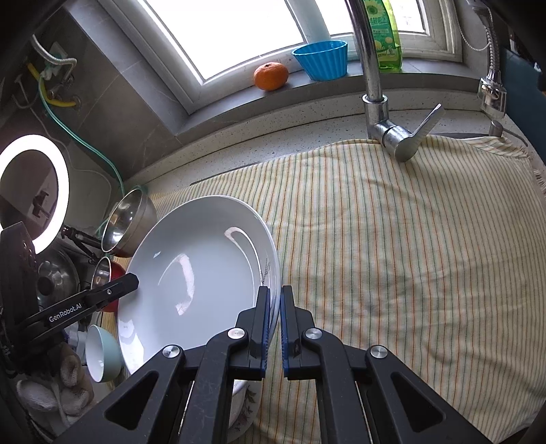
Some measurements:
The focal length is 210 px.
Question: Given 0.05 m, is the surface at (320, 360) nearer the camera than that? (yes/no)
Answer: No.

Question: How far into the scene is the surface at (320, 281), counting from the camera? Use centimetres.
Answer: ~21.1 cm.

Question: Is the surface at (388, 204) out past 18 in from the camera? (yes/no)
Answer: No.

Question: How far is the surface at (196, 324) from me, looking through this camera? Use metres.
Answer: ~0.150 m.

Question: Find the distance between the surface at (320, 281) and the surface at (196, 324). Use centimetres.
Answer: ~12.8 cm.

